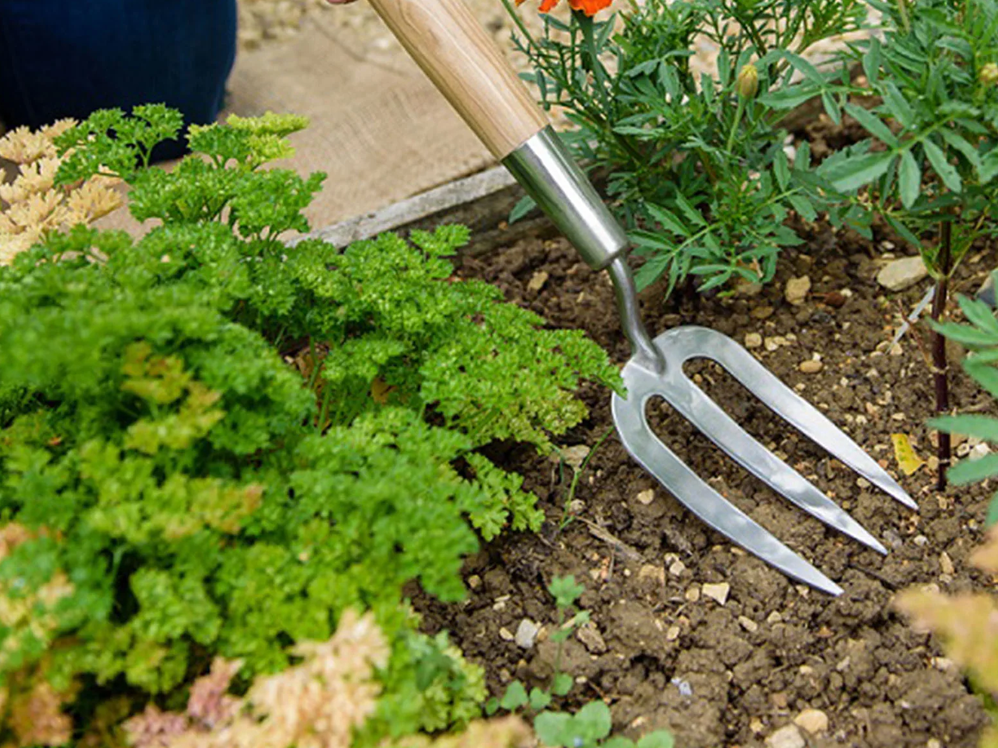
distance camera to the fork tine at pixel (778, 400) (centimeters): 78
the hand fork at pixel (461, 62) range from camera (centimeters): 76
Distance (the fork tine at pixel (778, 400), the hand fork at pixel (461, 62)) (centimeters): 17
